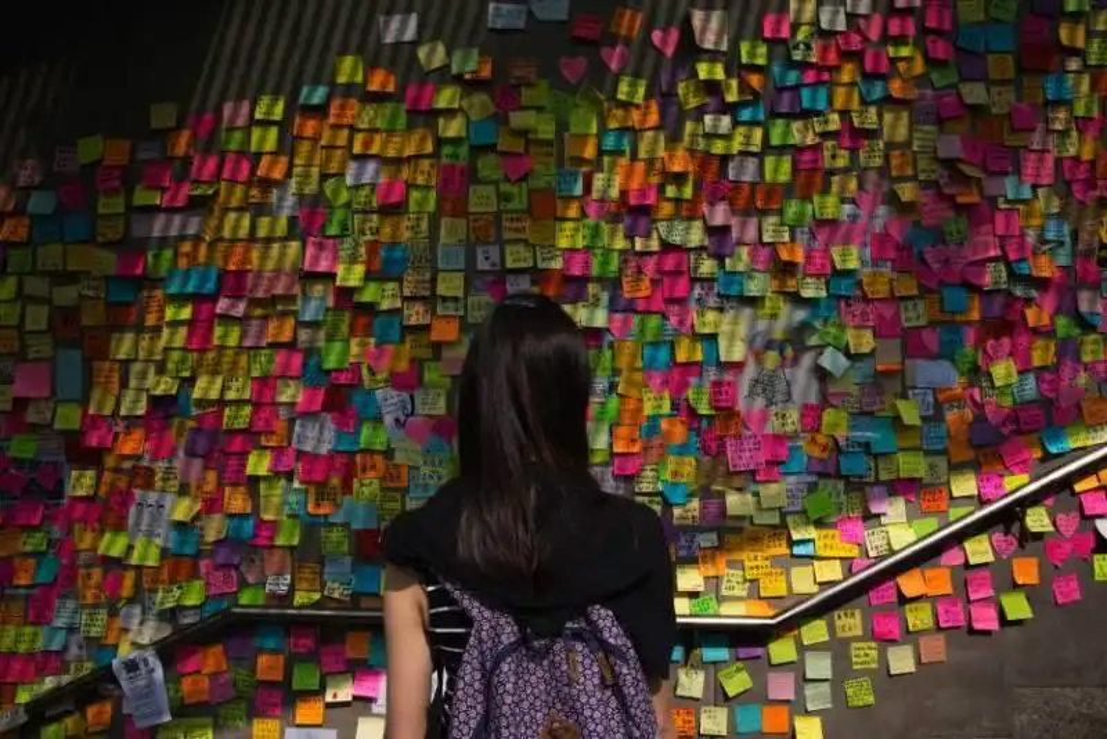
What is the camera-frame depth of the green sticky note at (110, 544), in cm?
437.1
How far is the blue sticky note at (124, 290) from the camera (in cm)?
441.8
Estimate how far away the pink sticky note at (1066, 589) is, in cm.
431.2
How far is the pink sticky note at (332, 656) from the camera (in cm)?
432.4
